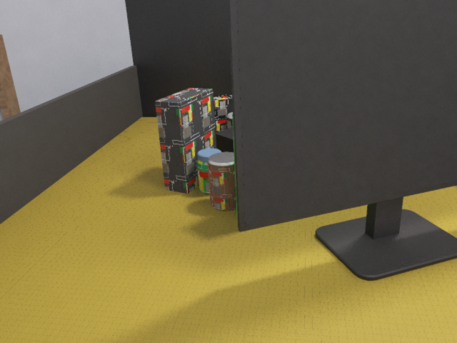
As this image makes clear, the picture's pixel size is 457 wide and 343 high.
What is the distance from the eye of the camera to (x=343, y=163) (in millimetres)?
669

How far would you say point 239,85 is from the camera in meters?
0.570

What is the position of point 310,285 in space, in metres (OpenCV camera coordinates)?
(0.129, 0.178, 0.667)

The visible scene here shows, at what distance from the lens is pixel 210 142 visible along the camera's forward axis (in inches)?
41.81

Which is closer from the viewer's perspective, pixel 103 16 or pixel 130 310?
pixel 130 310

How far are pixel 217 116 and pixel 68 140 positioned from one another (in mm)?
417

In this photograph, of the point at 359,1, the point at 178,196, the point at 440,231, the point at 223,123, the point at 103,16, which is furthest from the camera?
the point at 103,16

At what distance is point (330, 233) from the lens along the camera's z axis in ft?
2.588

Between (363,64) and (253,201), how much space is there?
25.6 cm

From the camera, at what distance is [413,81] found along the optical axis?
65.8cm

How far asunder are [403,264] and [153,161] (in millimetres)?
736

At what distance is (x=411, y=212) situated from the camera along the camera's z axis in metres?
0.846

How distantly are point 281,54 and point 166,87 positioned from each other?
1.125m

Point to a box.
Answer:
(185,135)

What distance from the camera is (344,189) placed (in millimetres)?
688

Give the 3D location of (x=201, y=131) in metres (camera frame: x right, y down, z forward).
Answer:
(-0.064, -0.094, 1.017)

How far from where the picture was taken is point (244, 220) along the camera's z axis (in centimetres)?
64.8

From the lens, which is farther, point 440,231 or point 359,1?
point 440,231
